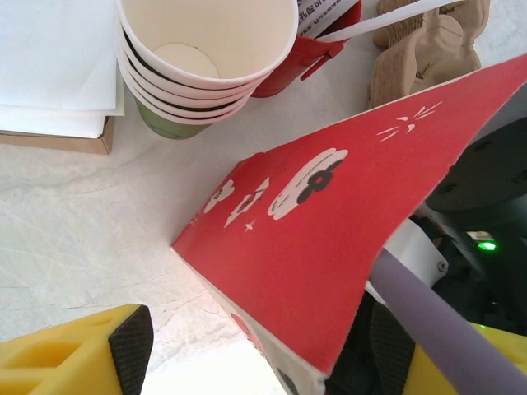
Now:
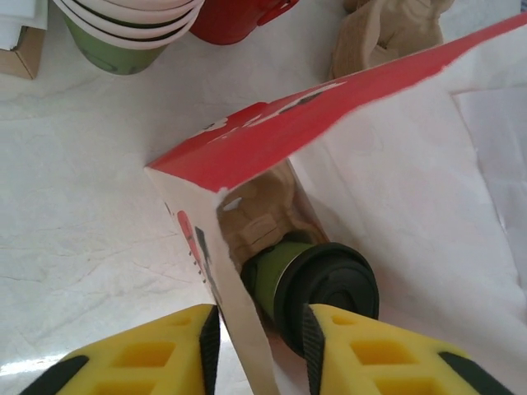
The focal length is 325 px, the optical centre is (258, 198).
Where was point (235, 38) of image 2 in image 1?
[277, 90]
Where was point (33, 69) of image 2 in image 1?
[109, 145]
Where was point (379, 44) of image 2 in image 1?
[416, 76]
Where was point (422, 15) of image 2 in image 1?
[455, 44]
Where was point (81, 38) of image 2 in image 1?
[153, 118]
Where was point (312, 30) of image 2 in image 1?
[346, 69]
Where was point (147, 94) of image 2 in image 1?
[204, 152]
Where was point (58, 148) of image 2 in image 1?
[132, 211]
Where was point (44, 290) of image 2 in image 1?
hidden
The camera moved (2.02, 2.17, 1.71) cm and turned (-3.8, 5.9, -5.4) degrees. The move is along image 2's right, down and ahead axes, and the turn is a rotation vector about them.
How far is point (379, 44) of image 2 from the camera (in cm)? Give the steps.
In image 1: (416, 76)
Lens distortion: small
Without the rotation = (416, 76) rotated by (3.8, -5.9, 5.4) degrees = (391, 71)
Shift in y = 71 − 44 = 27 px
Pixels from centre = 71 − 198 = -127 px
Depth = (focal length × move down − pixels from centre × move ahead) / shift = (325 × 2.17 − (-127) × 1.71) / 27 = (705.25 − (-217.17)) / 27 = 922.42 / 27 = 34.2 cm
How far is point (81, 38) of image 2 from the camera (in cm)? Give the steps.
In image 1: (153, 118)
Lens distortion: small
Without the rotation = (153, 118) rotated by (3.8, -5.9, 5.4) degrees = (122, 79)
Shift in x = 122 − 81 = 41 px
Pixels from centre = 122 − 258 = -136 px
Depth = (focal length × move right − pixels from centre × move ahead) / shift = (325 × 2.02 − (-136) × 1.71) / 41 = (656.5 − (-232.56)) / 41 = 889.06 / 41 = 21.7 cm
